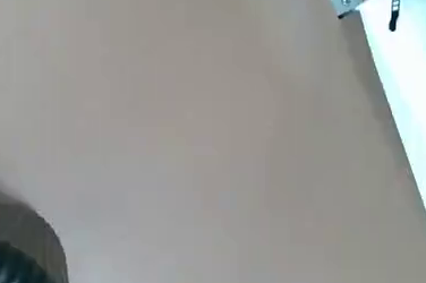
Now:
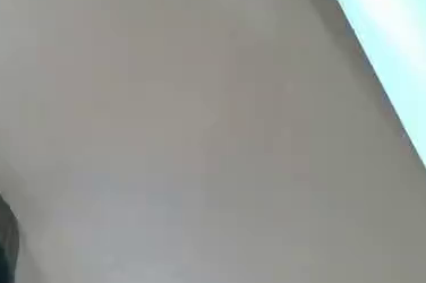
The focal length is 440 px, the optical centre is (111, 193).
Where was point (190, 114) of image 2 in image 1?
[237, 161]
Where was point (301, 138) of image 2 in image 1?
[331, 193]
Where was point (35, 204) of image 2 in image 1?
[80, 241]
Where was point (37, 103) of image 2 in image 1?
[93, 135]
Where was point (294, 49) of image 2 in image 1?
[334, 106]
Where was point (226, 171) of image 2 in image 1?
[263, 220]
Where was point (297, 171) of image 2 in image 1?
[324, 224]
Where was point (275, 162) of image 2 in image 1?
[307, 214]
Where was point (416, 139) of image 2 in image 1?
[424, 202]
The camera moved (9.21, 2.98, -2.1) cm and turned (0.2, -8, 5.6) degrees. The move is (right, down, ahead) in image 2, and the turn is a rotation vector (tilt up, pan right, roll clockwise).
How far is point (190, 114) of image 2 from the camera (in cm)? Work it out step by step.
In image 1: (237, 161)
Lens distortion: small
With the camera's turn undone = (237, 161) rotated by (-0.2, 8, -5.6) degrees = (303, 145)
Disparity in x = 303 - 190 = 113 px
Pixels from centre = 303 - 111 = 192 px
Depth = (focal length * move right - pixels from centre * move ahead) / disparity = (440 * 9.21 - 192 * (-2.1)) / 113 = (4052.4 - (-403.2)) / 113 = 4455.6 / 113 = 39.4 cm
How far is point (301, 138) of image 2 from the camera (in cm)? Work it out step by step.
In image 1: (331, 193)
Lens distortion: small
With the camera's turn undone = (331, 193) rotated by (-0.2, 8, -5.6) degrees = (413, 168)
Disparity in x = 413 - 301 = 112 px
Pixels from centre = 413 - 111 = 302 px
Depth = (focal length * move right - pixels from centre * move ahead) / disparity = (440 * 9.21 - 302 * (-2.1)) / 112 = (4052.4 - (-634.2)) / 112 = 4686.6 / 112 = 41.8 cm
